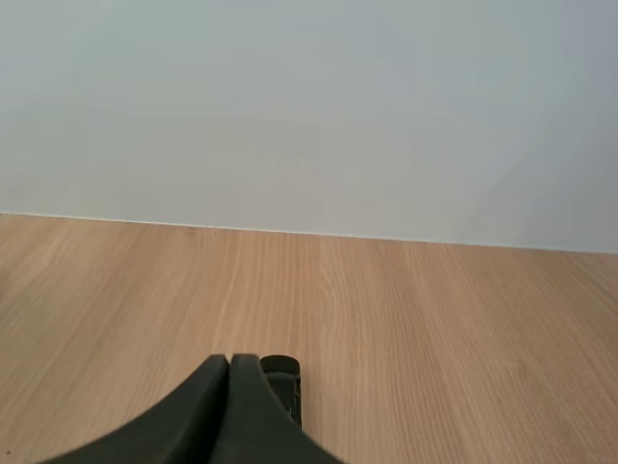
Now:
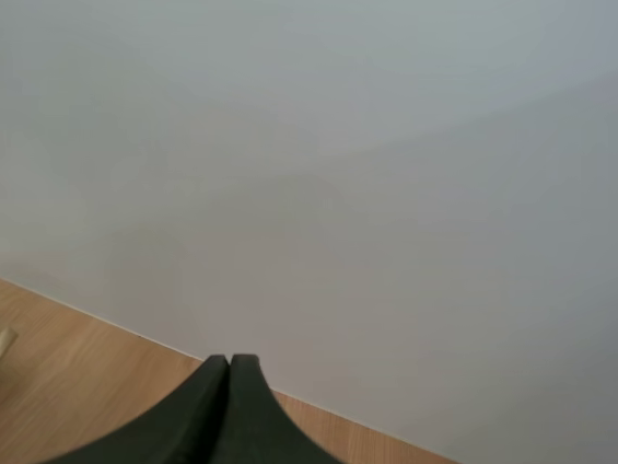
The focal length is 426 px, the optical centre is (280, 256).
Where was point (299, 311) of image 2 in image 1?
[300, 115]
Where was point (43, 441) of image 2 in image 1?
[33, 340]
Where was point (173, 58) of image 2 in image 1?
out of view
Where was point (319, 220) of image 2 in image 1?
out of view
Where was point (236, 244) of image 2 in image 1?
[195, 48]
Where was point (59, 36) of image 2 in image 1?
out of view
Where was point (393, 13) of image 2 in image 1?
out of view
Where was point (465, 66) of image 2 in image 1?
out of view
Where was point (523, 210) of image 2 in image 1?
out of view
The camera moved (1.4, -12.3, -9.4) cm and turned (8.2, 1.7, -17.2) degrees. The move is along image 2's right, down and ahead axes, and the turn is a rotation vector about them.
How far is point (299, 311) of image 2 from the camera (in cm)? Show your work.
Match in image 1: (300, 115)
Lens distortion: small
Without the rotation = (300, 115) rotated by (-8.2, -1.7, 17.2) degrees = (317, 189)
Parallax in y = 189 - 311 = -122 px
Pixels from centre = 189 - 256 = -67 px
Depth = (focal length * move down - pixels from centre * move ahead) / parallax = (426 * (-12.3) - (-67) * (-9.4)) / (-122) = (-5239.8 - 629.8) / (-122) = -5869.6 / (-122) = 48.1 cm
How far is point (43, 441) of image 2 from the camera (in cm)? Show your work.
Match in image 1: (33, 340)
Lens distortion: small
Without the rotation = (33, 340) rotated by (-8.2, -1.7, 17.2) degrees = (-15, 323)
Parallax in y = 323 - 441 = -118 px
Pixels from centre = 323 - 256 = 67 px
Depth = (focal length * move down - pixels from centre * move ahead) / parallax = (426 * (-12.3) - 67 * (-9.4)) / (-118) = (-5239.8 - (-629.8)) / (-118) = -4610 / (-118) = 39.1 cm
